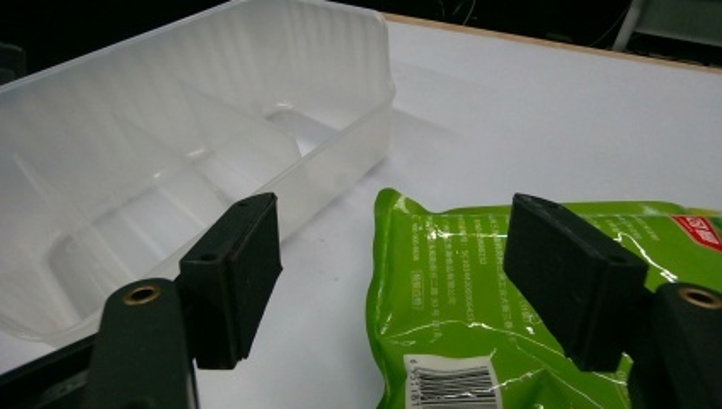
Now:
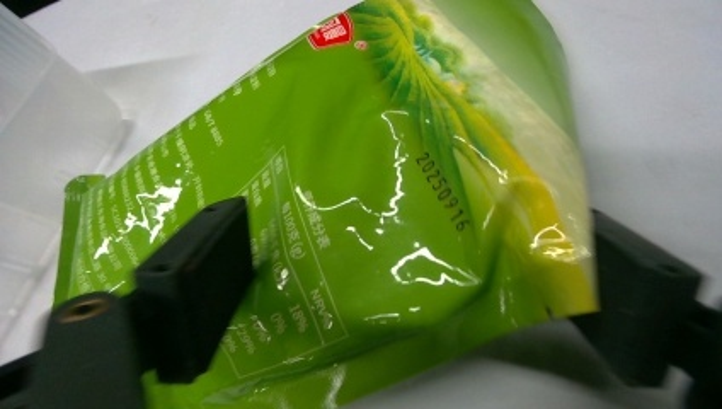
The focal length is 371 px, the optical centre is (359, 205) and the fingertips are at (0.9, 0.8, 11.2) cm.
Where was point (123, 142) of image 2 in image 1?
[375, 168]
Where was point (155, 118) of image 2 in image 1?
[411, 166]
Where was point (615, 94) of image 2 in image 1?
out of view
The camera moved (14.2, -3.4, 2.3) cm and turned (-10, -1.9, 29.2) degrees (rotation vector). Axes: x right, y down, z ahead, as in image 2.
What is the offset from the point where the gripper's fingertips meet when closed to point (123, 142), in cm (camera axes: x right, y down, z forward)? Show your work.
In image 1: (375, 168)
Lens distortion: small
Corrected for the turn = (375, 168) rotated by (10, 1.9, -29.2) degrees = (350, 97)
Disparity in x = 350 - 123 = 227 px
Pixels from centre = 350 - 359 = -9 px
Depth = (focal length × move right - pixels from centre × move ahead) / disparity = (371 × 14.2 - (-9) × 2.3) / 227 = (5268.2 - (-20.7)) / 227 = 5288.9 / 227 = 23.3 cm
Right of the camera ≈ -15.0 cm
Down from the camera ≈ -4.0 cm
Offset = (right, down, depth) - fingertips = (-15.0, -4.0, 23.3) - (0.9, 0.8, 11.2) = (-15.9, -4.8, 12.1) cm
If I closed now, would that point be between the fingertips? no
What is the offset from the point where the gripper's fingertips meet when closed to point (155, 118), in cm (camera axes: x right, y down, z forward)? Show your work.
In image 1: (411, 166)
Lens distortion: small
Corrected for the turn = (411, 166) rotated by (10, 1.9, -29.2) degrees = (382, 76)
Disparity in x = 382 - 155 = 227 px
Pixels from centre = 382 - 359 = 23 px
Depth = (focal length × move right - pixels from centre × move ahead) / disparity = (371 × 14.2 - 23 × 2.3) / 227 = (5268.2 - 52.9) / 227 = 5215.3 / 227 = 23.0 cm
Right of the camera = (x - centre x) × depth / focal length = (155 - 359) × 23.0 / 371 = -12.6 cm
Down from the camera = (y - centre y) × depth / focal length = (118 - 205) × 23.0 / 371 = -5.4 cm
Offset = (right, down, depth) - fingertips = (-12.6, -5.4, 23.0) - (0.9, 0.8, 11.2) = (-13.5, -6.2, 11.8) cm
If I closed now, would that point be between the fingertips? no
